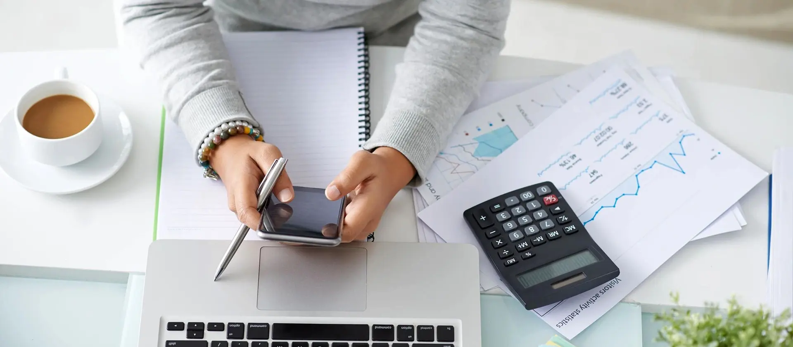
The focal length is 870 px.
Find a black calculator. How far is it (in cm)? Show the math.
Pixel: (538, 245)
Endpoints: (480, 203), (595, 286)
Apparent size = √((595 − 480)² + (286 − 203)²) = 142 px
Real size ≈ 13.8 cm
Depth = focal length × real size / apparent size = 870 × 13.8 / 142 = 84.5 cm
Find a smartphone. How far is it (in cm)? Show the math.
Pixel: (304, 219)
Endpoints: (261, 220), (343, 217)
Apparent size = √((343 − 261)² + (220 − 217)²) = 82 px
Real size ≈ 7.4 cm
Depth = focal length × real size / apparent size = 870 × 7.4 / 82 = 78.5 cm
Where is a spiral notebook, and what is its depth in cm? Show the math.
Pixel: (288, 116)
Endpoints: (155, 234), (364, 39)
Apparent size = √((364 − 155)² + (234 − 39)²) = 286 px
Real size ≈ 30.5 cm
Depth = focal length × real size / apparent size = 870 × 30.5 / 286 = 92.8 cm
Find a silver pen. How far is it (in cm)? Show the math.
Pixel: (262, 199)
Endpoints: (214, 279), (282, 158)
Apparent size = √((282 − 214)² + (279 − 158)²) = 139 px
Real size ≈ 12.6 cm
Depth = focal length × real size / apparent size = 870 × 12.6 / 139 = 78.9 cm
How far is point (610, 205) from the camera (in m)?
0.890
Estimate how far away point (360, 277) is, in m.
0.804
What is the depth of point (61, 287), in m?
0.849
